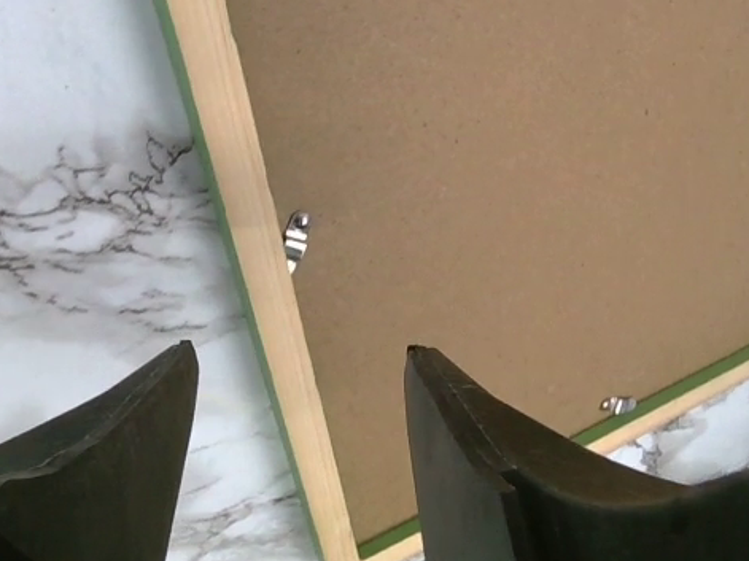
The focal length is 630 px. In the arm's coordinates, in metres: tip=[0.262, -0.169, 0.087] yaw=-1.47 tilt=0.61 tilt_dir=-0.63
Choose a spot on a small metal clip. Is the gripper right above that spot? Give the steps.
Small metal clip: at (298, 229)
Spot straight below the gripper: (225, 261)
Gap right in the picture: about 0.028 m
Gap up in the picture: about 0.005 m
Picture right, in the arm's axes = (cos(yaw), sin(yaw)) = (cos(-1.47), sin(-1.47)) = (0.101, -0.995)
Picture up, in the arm's axes = (-sin(yaw), cos(yaw)) = (0.995, 0.101)
Move = gap right * picture right + gap up * picture up = 0.028 * (0.101, -0.995) + 0.005 * (0.995, 0.101) = (0.008, -0.027) m
Goal = tip + move = (0.262, -0.169) + (0.008, -0.027) = (0.270, -0.196) m
Length of the move = sqrt(0.008^2 + (-0.027)^2) = 0.028 m
Lined up (within 0.02 m)? 0.028 >= 0.02, so no
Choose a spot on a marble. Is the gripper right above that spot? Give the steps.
Marble: at (21, 243)
Spot straight below the gripper: (225, 261)
Gap right in the picture: about -0.059 m
Gap up in the picture: about 0.014 m
Picture right, in the arm's axes = (cos(yaw), sin(yaw)) = (cos(-1.47), sin(-1.47)) = (0.101, -0.995)
Picture up, in the arm's axes = (-sin(yaw), cos(yaw)) = (0.995, 0.101)
Move = gap right * picture right + gap up * picture up = -0.059 * (0.101, -0.995) + 0.014 * (0.995, 0.101) = (0.008, 0.060) m
Goal = tip + move = (0.262, -0.169) + (0.008, 0.060) = (0.270, -0.109) m
Length of the move = sqrt(0.008^2 + 0.060^2) = 0.061 m
Lined up (within 0.02 m)? 0.061 >= 0.02, so no
